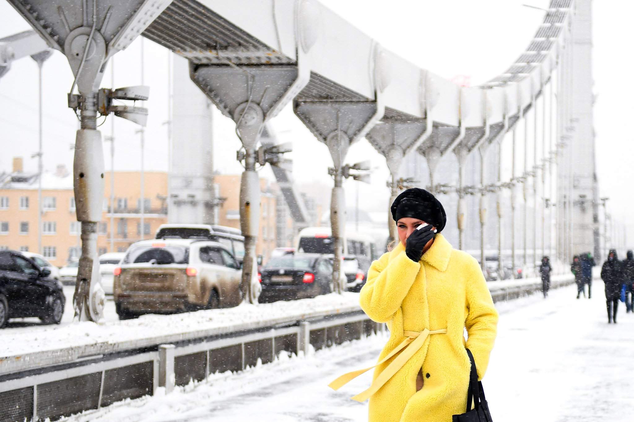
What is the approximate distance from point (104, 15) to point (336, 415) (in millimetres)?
4518

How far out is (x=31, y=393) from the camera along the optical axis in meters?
6.29

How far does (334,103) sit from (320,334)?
24.6 feet

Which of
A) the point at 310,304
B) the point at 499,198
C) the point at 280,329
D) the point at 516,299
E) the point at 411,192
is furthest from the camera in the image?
the point at 499,198

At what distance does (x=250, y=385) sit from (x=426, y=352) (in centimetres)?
615

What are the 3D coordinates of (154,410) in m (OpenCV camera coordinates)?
(-1.41, 1.73, 7.59)

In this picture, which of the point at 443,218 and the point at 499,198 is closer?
the point at 443,218

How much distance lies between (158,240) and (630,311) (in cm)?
1403

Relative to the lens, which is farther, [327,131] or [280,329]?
[327,131]

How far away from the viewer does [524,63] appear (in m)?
64.2

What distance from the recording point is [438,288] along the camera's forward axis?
11.6 ft

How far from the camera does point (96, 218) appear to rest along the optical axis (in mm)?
8656

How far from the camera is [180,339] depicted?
8617mm

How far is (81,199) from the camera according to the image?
8.61 meters

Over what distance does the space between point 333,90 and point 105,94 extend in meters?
9.38

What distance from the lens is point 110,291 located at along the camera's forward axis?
2684cm

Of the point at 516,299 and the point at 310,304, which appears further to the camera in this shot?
the point at 516,299

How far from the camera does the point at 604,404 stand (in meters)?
8.27

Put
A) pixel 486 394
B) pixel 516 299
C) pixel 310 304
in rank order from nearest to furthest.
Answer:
pixel 486 394 < pixel 310 304 < pixel 516 299

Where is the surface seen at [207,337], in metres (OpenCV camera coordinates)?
(-1.18, 1.36, 9.40)

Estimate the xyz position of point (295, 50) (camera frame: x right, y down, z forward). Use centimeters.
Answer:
(-34, -257, 1402)

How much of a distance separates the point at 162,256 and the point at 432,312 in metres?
13.1

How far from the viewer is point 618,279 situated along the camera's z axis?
62.4 ft
